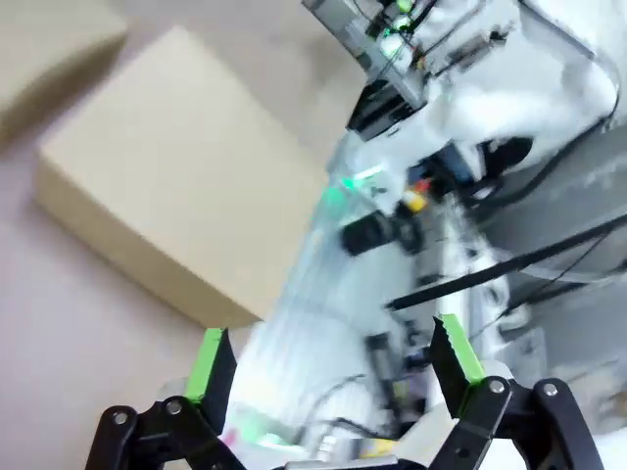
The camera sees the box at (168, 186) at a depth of 28.8 centimeters.
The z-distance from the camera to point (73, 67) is 24.5 centimeters.
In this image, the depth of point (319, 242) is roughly 78.3 centimeters.
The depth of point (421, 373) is 77.8 centimeters.
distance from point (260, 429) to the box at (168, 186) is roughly 40.6 centimeters
